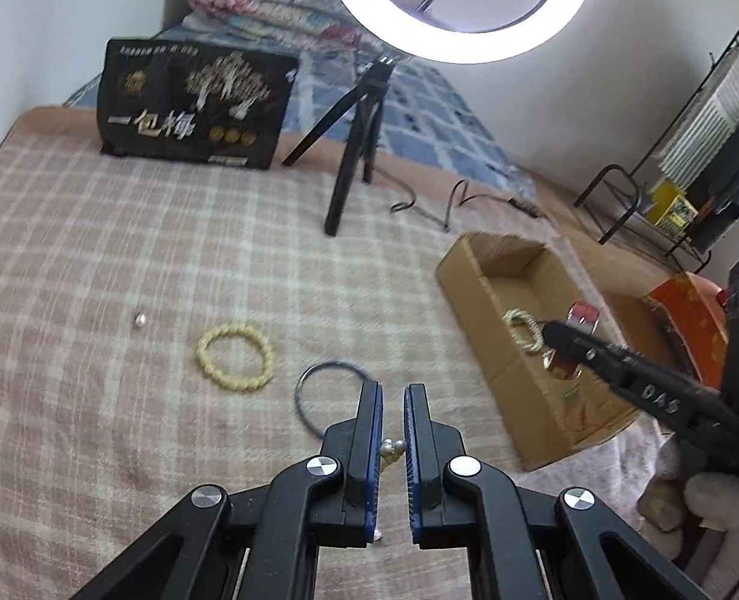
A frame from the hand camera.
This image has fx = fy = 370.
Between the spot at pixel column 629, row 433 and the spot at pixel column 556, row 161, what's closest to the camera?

The spot at pixel column 629, row 433 is nearer the lens.

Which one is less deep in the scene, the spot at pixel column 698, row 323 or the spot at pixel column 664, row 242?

Closer: the spot at pixel column 698, row 323

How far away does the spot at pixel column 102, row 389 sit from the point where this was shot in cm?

Its depth is about 21.4 centimetres.

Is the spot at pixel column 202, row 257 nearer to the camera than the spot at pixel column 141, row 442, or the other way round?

Going with the spot at pixel column 141, row 442.

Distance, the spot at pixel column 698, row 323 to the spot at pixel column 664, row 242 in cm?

Around 155.1 centimetres.

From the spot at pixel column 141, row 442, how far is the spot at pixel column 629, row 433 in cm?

55.1 centimetres

